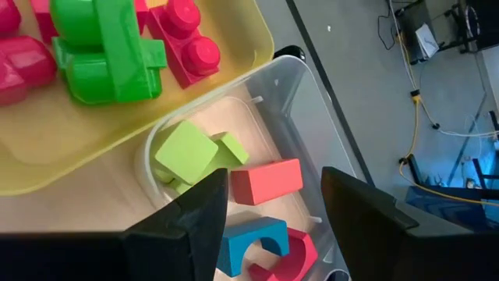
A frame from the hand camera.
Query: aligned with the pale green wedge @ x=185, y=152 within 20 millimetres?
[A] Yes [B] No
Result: [B]
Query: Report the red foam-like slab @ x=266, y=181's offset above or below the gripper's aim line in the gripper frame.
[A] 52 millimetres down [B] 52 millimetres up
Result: [A]
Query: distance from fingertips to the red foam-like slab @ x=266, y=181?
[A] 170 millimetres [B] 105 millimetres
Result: [B]
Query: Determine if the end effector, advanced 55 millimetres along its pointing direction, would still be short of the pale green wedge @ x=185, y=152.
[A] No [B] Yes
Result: [A]
